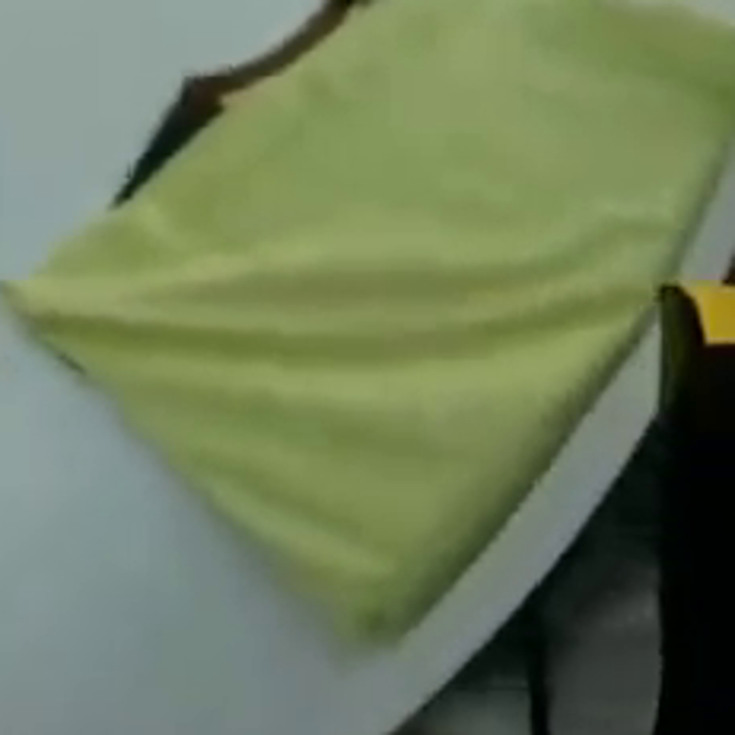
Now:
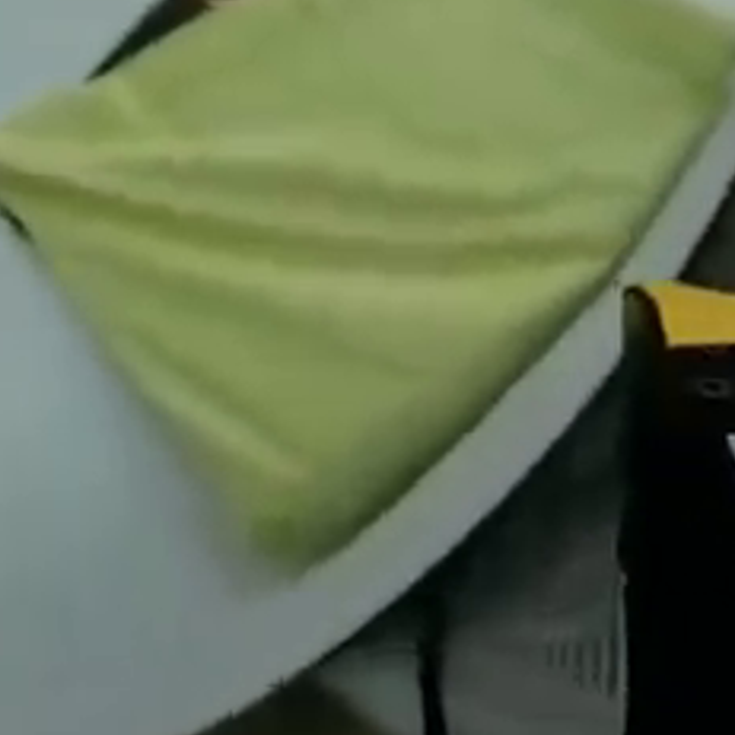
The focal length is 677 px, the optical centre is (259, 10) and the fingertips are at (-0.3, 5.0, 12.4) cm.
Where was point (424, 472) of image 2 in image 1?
[489, 542]
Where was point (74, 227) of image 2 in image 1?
[130, 363]
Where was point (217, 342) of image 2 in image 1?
[285, 453]
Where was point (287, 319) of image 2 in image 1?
[348, 420]
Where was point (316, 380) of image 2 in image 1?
[383, 476]
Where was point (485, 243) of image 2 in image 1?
[525, 311]
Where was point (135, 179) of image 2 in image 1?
[180, 306]
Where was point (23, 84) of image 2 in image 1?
[56, 221]
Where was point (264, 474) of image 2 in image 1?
[348, 571]
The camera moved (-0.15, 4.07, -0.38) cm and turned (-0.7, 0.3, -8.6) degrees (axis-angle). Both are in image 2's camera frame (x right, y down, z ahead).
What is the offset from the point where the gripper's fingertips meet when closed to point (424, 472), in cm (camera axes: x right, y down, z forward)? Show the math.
Match in image 1: (489, 542)
Lens distortion: too large to triangulate
Depth by eye ~ 17.2 cm
Right of the camera ~ 5.2 cm
Down from the camera ~ 14.5 cm
From the fingertips = (right, down, depth) - fingertips = (5.2, 14.5, 17.2) - (-0.3, 5.0, 12.4) = (5.5, 9.5, 4.8) cm
Between the fingers? no
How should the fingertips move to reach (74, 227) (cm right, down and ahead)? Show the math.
Match in image 1: (130, 363)
Lens distortion: too large to triangulate
Depth by eye ~ 22.7 cm
Right of the camera ~ -6.6 cm
Down from the camera ~ 7.7 cm
From the fingertips = (right, down, depth) - fingertips = (-6.6, 7.7, 22.7) - (-0.3, 5.0, 12.4) = (-6.3, 2.7, 10.3) cm
Between the fingers? no
